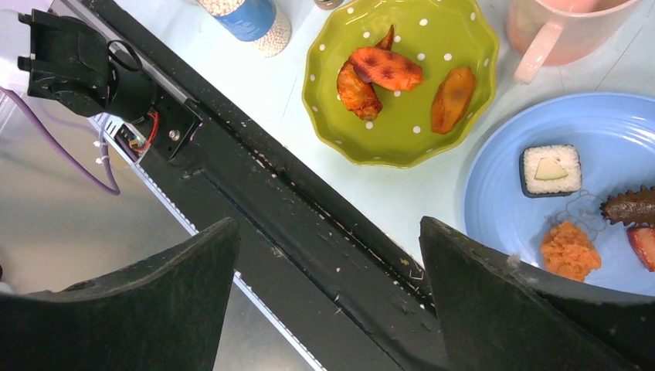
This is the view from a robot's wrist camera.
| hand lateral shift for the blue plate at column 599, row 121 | right by 22.6cm |
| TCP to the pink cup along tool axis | 15.4cm |
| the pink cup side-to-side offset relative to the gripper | right by 16.3cm |
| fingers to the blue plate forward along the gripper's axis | 13.6cm |
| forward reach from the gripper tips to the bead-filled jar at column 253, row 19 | 26.9cm |
